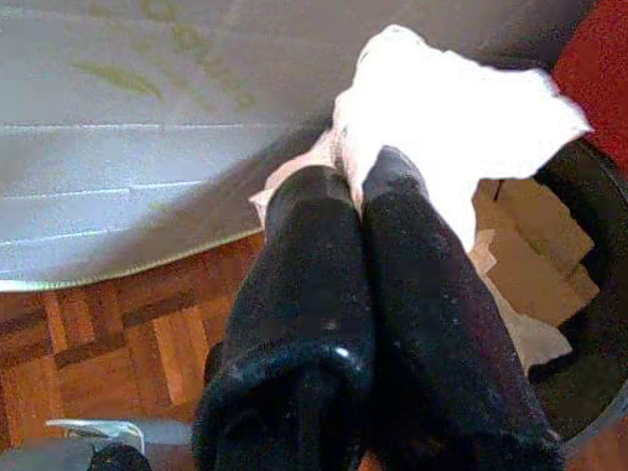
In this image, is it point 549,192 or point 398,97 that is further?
point 549,192

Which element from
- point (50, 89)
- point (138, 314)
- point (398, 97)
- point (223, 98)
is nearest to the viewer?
point (398, 97)

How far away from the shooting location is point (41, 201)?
34.9 cm

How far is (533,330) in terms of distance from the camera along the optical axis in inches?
16.49

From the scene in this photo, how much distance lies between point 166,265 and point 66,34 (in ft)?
1.67

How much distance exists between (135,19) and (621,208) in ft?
1.11

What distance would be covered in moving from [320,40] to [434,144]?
177 millimetres

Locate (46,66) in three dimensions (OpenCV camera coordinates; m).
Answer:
(-0.116, -0.074, 0.219)

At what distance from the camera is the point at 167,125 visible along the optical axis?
0.30 m

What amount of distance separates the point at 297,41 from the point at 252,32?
29 mm

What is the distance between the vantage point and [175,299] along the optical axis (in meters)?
0.68

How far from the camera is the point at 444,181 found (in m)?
0.12

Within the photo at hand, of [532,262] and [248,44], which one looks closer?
[248,44]

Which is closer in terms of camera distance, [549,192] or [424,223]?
[424,223]

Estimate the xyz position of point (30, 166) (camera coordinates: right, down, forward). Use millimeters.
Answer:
(-166, -41, 299)

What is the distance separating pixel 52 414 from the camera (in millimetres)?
720

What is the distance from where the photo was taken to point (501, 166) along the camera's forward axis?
132 mm

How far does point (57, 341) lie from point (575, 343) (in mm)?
664

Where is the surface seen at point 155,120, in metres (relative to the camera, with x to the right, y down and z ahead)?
(-0.093, -0.068, 0.295)

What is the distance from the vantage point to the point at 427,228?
65 mm

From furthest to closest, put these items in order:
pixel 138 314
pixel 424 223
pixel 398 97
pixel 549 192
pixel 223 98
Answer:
pixel 138 314, pixel 549 192, pixel 223 98, pixel 398 97, pixel 424 223

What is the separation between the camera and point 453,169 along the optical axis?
0.387ft

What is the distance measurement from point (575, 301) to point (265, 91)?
30.6cm
